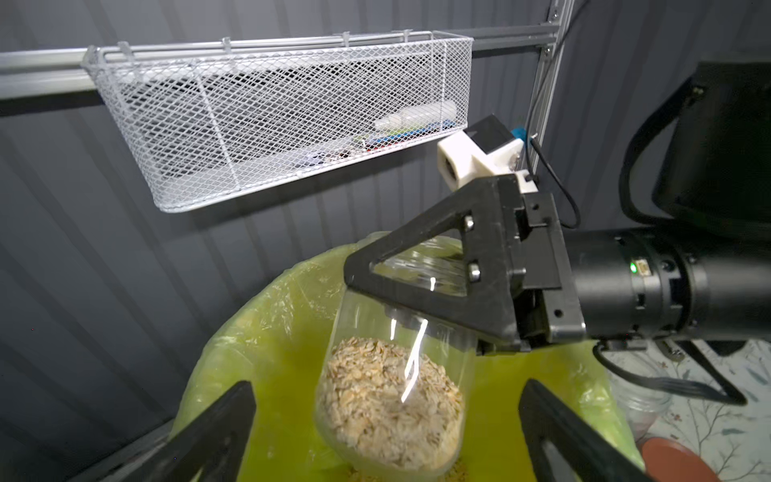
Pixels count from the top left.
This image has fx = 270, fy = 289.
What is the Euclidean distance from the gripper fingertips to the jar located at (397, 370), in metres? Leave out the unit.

0.028

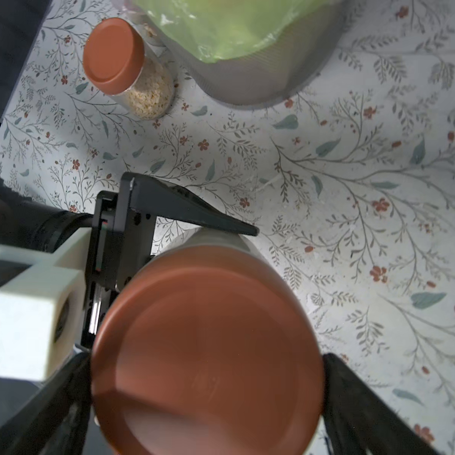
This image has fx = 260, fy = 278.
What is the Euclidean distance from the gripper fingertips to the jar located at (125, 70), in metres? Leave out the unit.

0.327

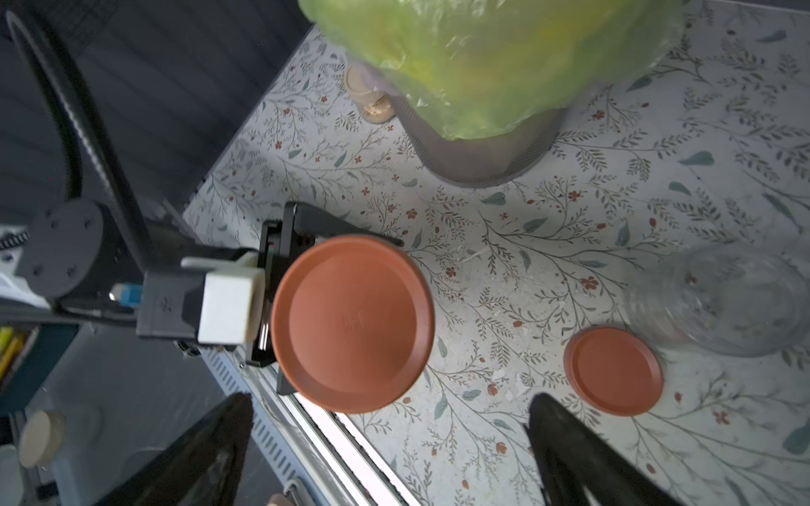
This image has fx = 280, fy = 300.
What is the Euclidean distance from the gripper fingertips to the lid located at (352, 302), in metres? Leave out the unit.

0.053

